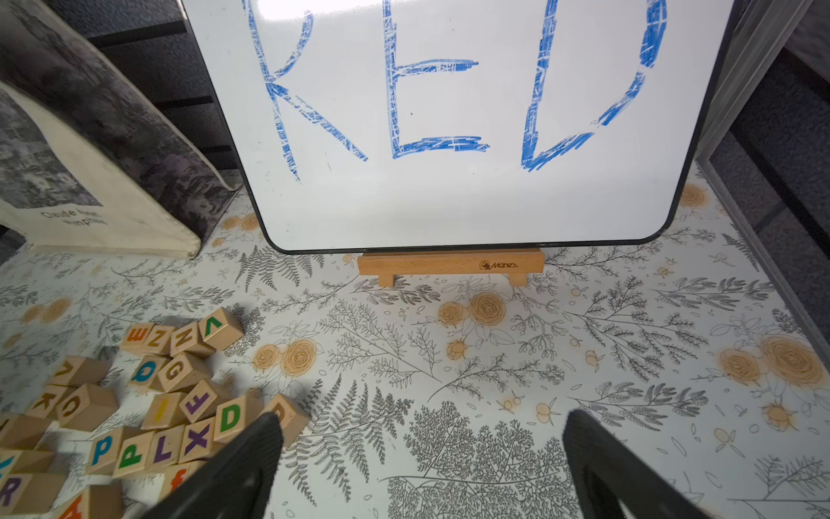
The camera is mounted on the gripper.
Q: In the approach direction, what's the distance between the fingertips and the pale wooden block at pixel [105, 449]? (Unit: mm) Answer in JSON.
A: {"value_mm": 103}
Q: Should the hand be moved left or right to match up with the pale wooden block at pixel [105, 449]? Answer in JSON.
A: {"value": "left"}
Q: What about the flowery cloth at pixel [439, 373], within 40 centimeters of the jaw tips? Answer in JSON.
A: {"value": true}
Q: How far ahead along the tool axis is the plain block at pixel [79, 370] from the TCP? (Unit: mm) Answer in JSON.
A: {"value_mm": 173}
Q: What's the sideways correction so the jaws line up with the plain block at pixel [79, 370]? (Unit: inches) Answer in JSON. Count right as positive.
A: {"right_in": -15.0}
